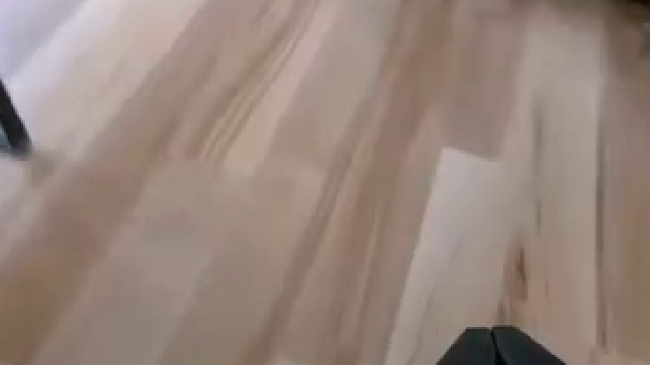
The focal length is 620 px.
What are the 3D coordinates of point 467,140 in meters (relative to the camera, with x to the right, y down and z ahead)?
(0.080, -0.024, 0.342)

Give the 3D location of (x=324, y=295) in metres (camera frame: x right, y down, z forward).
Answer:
(0.000, 0.050, 0.275)

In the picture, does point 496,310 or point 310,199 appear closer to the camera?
point 496,310

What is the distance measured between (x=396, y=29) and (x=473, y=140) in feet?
0.333

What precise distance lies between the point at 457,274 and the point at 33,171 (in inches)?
7.96

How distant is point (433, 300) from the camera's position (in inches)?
10.79

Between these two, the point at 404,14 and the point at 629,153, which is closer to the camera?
the point at 629,153

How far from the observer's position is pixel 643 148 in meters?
0.345

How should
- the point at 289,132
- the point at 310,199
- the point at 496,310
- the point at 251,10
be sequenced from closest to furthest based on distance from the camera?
the point at 496,310
the point at 310,199
the point at 289,132
the point at 251,10

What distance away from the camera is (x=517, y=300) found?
27.5 cm

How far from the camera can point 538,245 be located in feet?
0.971

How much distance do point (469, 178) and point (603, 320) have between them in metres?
0.101

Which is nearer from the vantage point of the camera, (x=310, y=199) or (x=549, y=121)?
(x=310, y=199)

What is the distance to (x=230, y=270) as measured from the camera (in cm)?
28.2

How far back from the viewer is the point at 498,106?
36.1cm

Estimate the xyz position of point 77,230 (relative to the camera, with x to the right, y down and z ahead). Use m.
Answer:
(-0.106, 0.022, 0.294)

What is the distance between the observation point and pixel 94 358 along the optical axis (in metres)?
0.254

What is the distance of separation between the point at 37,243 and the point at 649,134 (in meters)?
0.328

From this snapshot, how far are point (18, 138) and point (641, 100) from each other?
346 millimetres

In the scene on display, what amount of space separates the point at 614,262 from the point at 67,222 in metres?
0.257

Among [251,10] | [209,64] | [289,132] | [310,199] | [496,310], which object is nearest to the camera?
[496,310]

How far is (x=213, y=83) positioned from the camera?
361mm

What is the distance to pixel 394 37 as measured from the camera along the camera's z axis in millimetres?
399
